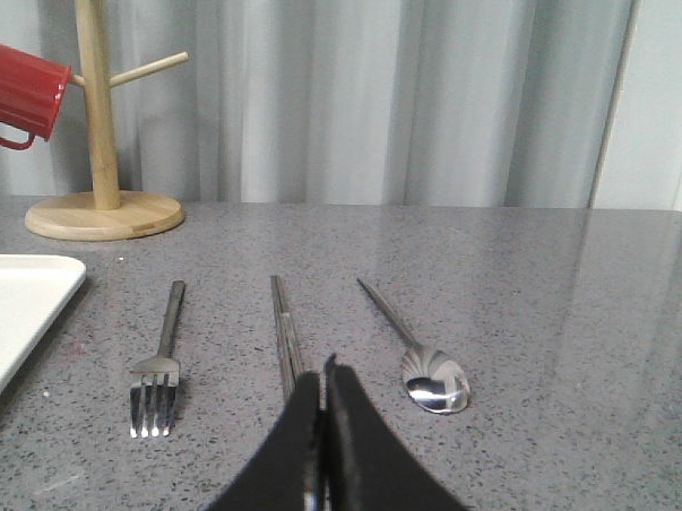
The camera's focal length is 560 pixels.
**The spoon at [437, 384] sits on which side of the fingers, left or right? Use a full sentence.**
Relative to the end effector, the spoon at [437, 384] falls on the right.

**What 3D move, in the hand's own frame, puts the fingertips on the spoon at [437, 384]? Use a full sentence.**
In the end effector's own frame, reaching the spoon at [437, 384] takes a move of 0.061 m right, 0.100 m down and 0.163 m forward.

